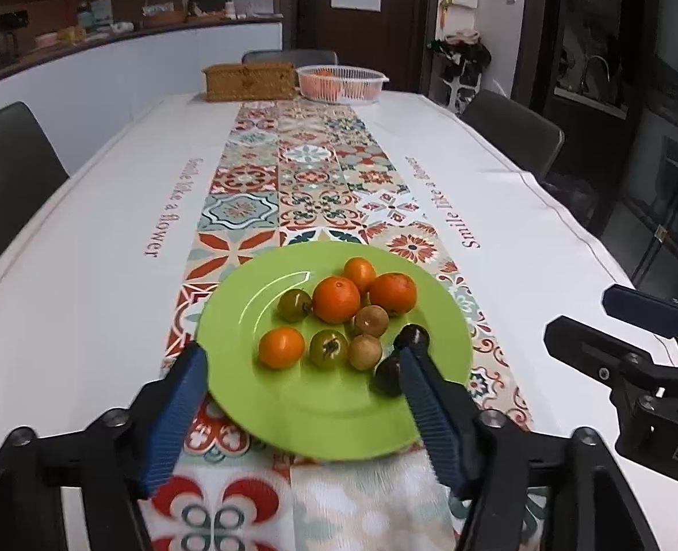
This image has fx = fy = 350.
Query: what's the real distance the surface at (392,19) to the surface at (302,153)
Result: Approximately 79.2 inches
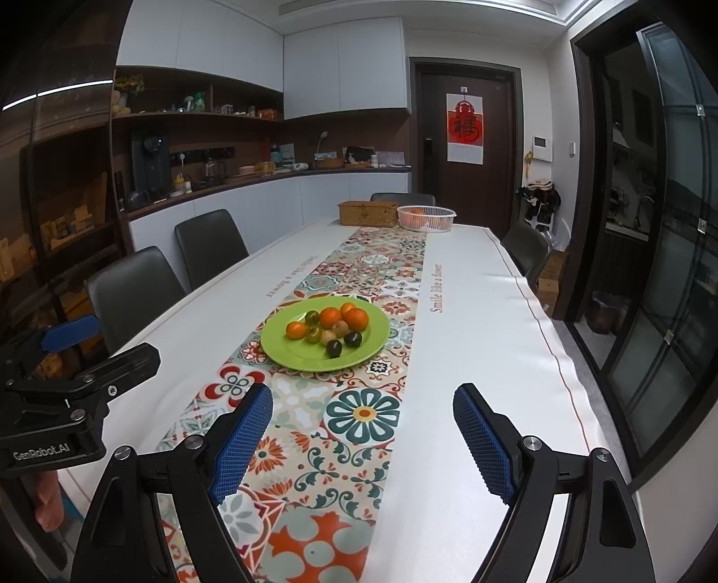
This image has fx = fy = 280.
Query: what's the real distance the surface at (341,328) to the surface at (545,344)
Result: Approximately 14.7 inches
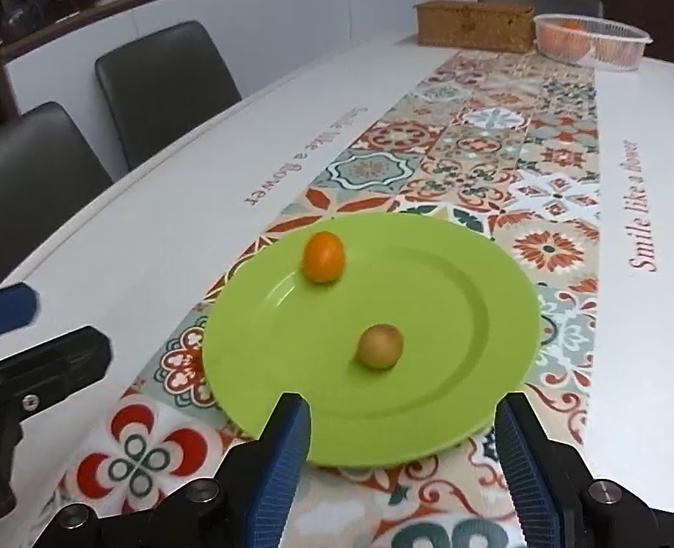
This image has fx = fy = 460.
Query: what's the real distance the surface at (80,436) to the surface at (481,206)
Result: Approximately 15.0 inches
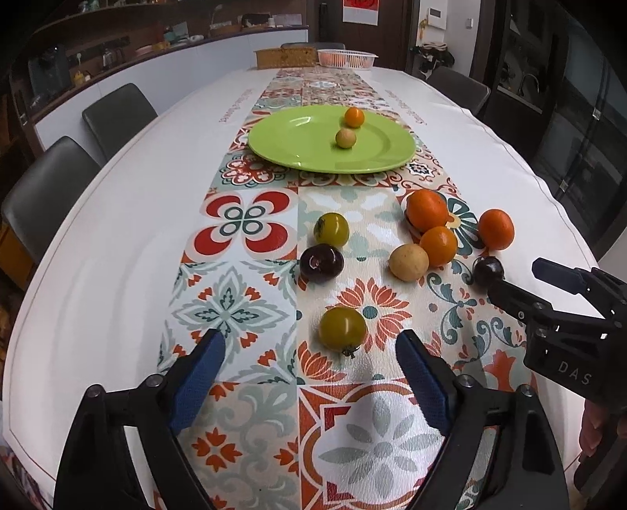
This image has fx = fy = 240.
Query: what's the real distance the surface at (424,458) to the surface at (209,347)
Result: Approximately 5.5 inches
